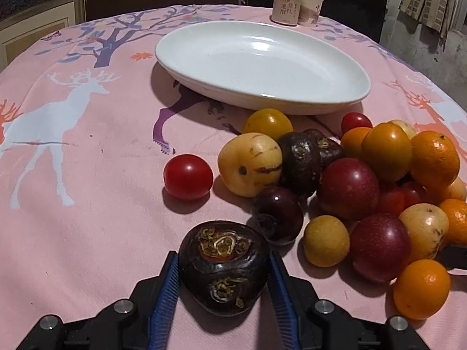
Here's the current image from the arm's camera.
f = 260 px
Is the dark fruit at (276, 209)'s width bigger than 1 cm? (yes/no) yes
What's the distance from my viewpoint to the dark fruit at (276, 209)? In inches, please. 5.3
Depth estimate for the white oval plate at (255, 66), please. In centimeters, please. 29.0
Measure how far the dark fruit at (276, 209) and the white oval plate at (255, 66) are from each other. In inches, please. 9.0
